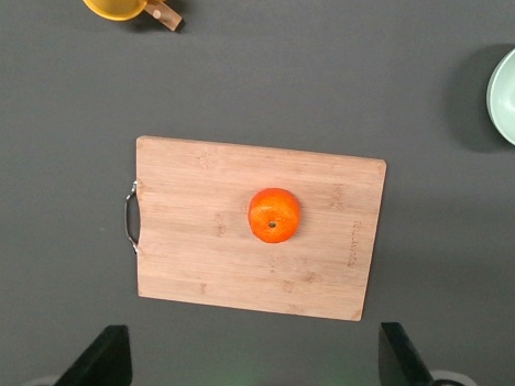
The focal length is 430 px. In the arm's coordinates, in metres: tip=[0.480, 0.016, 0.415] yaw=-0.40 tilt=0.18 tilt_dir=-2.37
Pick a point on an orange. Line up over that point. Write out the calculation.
Orange: at (273, 210)
Where the gripper would land: (296, 159)
Gap right in the picture ≈ -0.026 m
Gap up in the picture ≈ -0.052 m
Picture right, in the arm's axes = (cos(yaw), sin(yaw)) = (cos(-0.40), sin(-0.40)) = (0.921, -0.389)
Picture up, in the arm's axes = (-sin(yaw), cos(yaw)) = (0.389, 0.921)
Move = gap right × picture right + gap up × picture up = -0.026 × (0.921, -0.389) + (-0.052) × (0.389, 0.921) = (-0.044, -0.038) m
Goal = tip + move = (0.480, 0.016) + (-0.044, -0.038) = (0.436, -0.022) m
Length of the move = √((-0.044)² + (-0.038)²) = 0.058 m
Lined up before moving (within 0.02 m)? 0.058 ≥ 0.02, so no
